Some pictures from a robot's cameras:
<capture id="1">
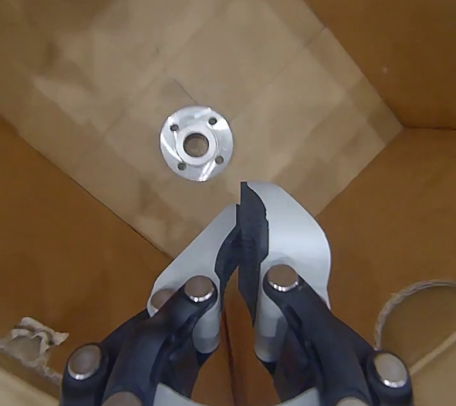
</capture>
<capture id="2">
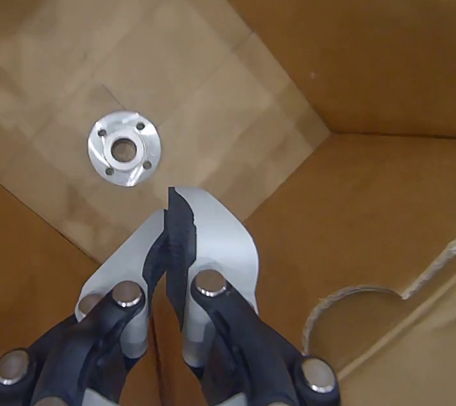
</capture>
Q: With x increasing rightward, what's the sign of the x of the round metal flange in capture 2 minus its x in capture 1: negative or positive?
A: negative
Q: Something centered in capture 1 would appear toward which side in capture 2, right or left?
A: left
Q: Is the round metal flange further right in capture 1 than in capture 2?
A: yes
